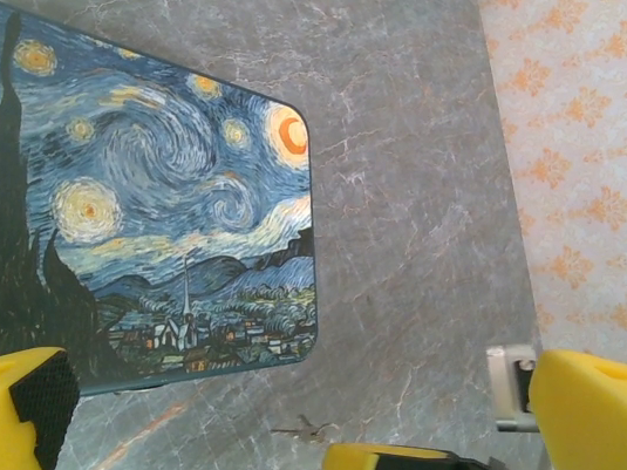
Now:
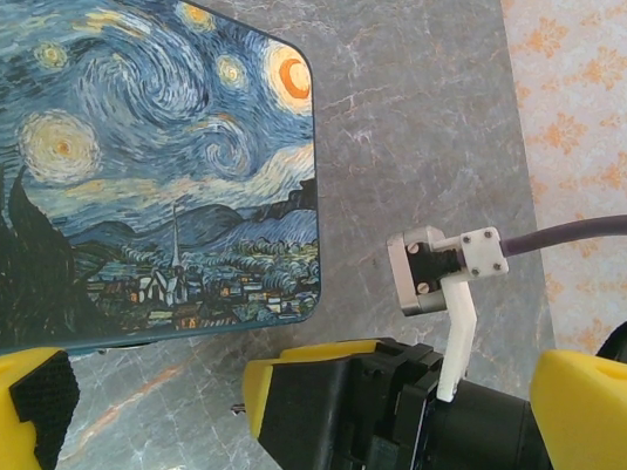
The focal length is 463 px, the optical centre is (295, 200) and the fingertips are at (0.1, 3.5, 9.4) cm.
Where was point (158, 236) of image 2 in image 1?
[171, 286]
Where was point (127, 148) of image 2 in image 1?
[144, 208]
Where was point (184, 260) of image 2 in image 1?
[194, 308]
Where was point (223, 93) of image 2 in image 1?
[228, 153]
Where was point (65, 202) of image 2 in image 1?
[90, 259]
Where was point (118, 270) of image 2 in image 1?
[136, 319]
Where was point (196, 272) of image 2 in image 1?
[204, 319]
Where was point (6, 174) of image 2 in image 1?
[41, 236]
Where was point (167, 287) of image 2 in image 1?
[178, 334]
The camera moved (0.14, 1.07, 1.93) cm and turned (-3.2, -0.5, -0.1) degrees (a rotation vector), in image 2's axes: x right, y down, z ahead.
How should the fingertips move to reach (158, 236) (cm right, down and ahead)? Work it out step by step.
In image 1: (171, 286)
Lens distortion: small
Without the rotation = (171, 286) rotated by (3.2, 0.5, 0.1) degrees = (176, 259)
Disparity in y = 259 - 236 = 23 px
Pixels from centre = 259 - 200 = 59 px
Depth = (focal length * move down - pixels from centre * move ahead) / disparity = (463 * 1.07 - 59 * 1.93) / 23 = (495.41 - 113.87) / 23 = 381.54 / 23 = 16.6 cm
Right of the camera = (x - centre x) * depth / focal length = (158 - 295) * 16.6 / 463 = -4.9 cm
Down from the camera = (y - centre y) * depth / focal length = (236 - 200) * 16.6 / 463 = 1.3 cm
From the fingertips = (right, down, depth) - fingertips = (-4.9, 1.3, 16.6) - (0.1, 3.5, 9.4) = (-5.0, -2.2, 7.2) cm
If I closed now, would that point be between the fingertips? no
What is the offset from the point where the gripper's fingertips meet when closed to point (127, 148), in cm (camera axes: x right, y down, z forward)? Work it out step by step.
In image 1: (144, 208)
Lens distortion: small
Without the rotation = (144, 208) rotated by (3.2, 0.5, 0.1) degrees = (148, 182)
Disparity in y = 182 - 148 = 34 px
Pixels from centre = 182 - 200 = -18 px
Depth = (focal length * move down - pixels from centre * move ahead) / disparity = (463 * 1.07 - (-18) * 1.93) / 34 = (495.41 - (-34.74)) / 34 = 530.15 / 34 = 15.6 cm
Right of the camera = (x - centre x) * depth / focal length = (127 - 295) * 15.6 / 463 = -5.7 cm
Down from the camera = (y - centre y) * depth / focal length = (148 - 200) * 15.6 / 463 = -1.8 cm
From the fingertips = (right, down, depth) - fingertips = (-5.7, -1.8, 15.6) - (0.1, 3.5, 9.4) = (-5.8, -5.3, 6.2) cm
If I closed now, would that point be between the fingertips? no
